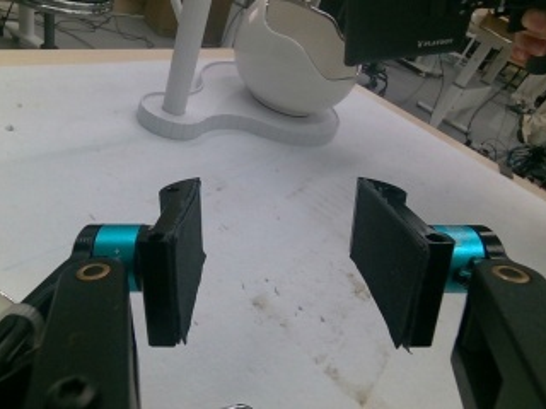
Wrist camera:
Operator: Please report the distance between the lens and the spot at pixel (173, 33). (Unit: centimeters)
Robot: 252.7 cm.
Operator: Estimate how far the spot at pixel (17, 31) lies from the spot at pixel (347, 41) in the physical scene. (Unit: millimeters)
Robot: Roughly 1895 mm.
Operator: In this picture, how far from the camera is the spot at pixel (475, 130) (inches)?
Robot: 124.2 in or so.
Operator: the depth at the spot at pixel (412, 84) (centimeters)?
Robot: I'd estimate 377.4 cm.
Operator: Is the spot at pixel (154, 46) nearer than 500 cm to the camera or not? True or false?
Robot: True
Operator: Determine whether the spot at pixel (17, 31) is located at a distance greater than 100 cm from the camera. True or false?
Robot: True
